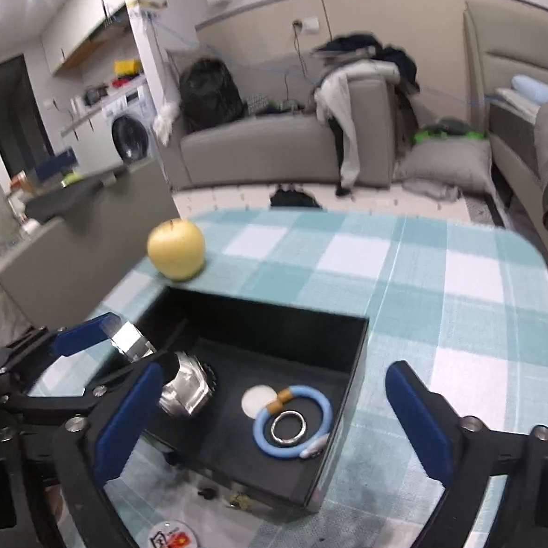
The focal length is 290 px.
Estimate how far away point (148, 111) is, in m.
1.612
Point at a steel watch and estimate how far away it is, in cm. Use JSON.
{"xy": [186, 385], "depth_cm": 16.0}
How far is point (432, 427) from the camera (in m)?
0.067
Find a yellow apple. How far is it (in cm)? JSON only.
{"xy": [176, 249], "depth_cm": 32.8}
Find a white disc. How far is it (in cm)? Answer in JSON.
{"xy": [258, 399], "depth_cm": 21.6}
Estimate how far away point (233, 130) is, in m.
1.314
